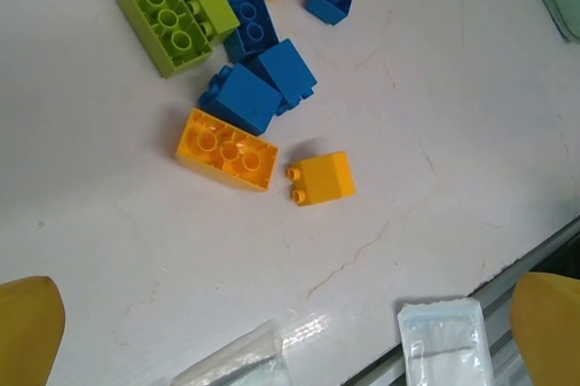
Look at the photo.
Estimate how much forward motion is left before the fingertips draw level with the blue brick seen at (237, 97).
(A) 33 centimeters
(B) 55 centimeters
(C) 19 centimeters
C
In end-effector terms, how much left/right and up/down until the tool tip points at the lime green brick seen at (166, 28)?
(A) 7 centimeters right, 1 centimeter up
(B) 7 centimeters left, 1 centimeter up
B
So is the blue brick seen at (237, 97) left of the fingers, or right of them?
(A) left
(B) right
A
how far ahead of the gripper tips is the lime green brick seen at (166, 28) along its axis
(A) 21 centimeters
(B) 35 centimeters
(C) 13 centimeters
A
